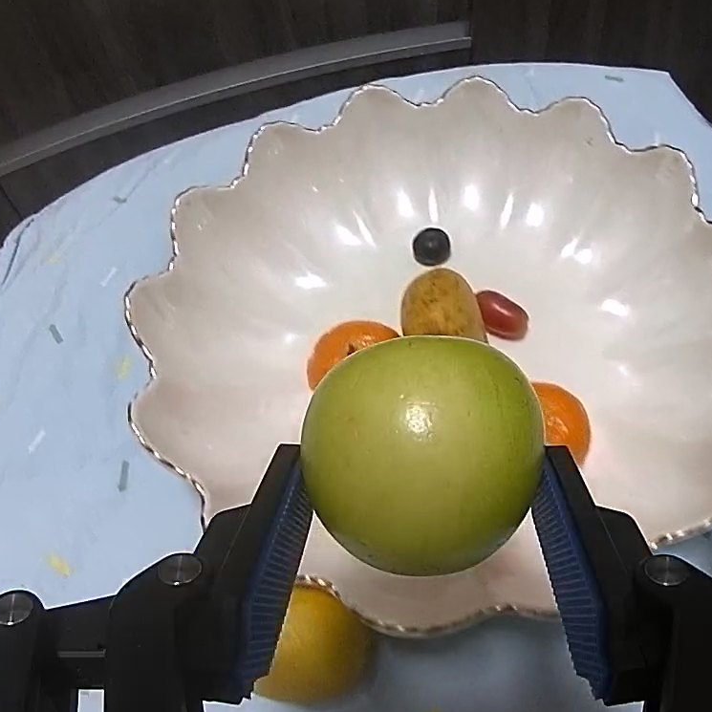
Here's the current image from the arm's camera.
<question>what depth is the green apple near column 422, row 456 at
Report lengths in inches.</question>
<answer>3.6 in</answer>
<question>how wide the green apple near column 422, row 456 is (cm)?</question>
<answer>4.4 cm</answer>
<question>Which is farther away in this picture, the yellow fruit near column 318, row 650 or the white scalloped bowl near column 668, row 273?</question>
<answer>the white scalloped bowl</answer>
